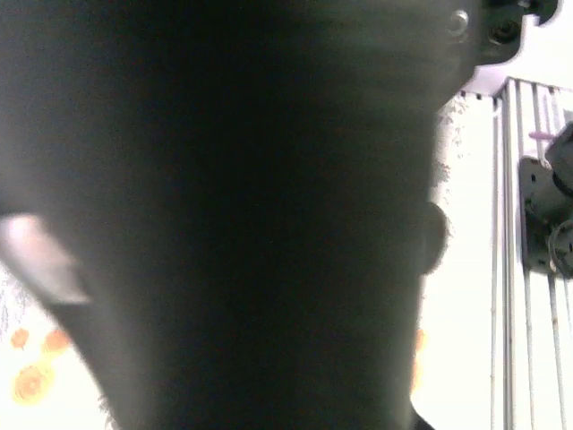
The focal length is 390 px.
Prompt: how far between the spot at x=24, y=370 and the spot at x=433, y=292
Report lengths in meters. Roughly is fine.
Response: 0.46 meters

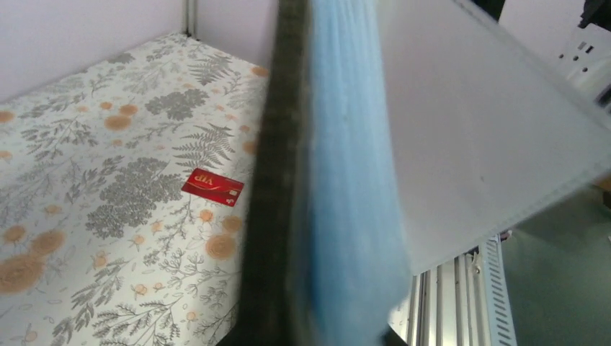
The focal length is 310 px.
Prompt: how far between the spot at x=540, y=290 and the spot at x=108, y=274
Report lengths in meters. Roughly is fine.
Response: 0.64 meters

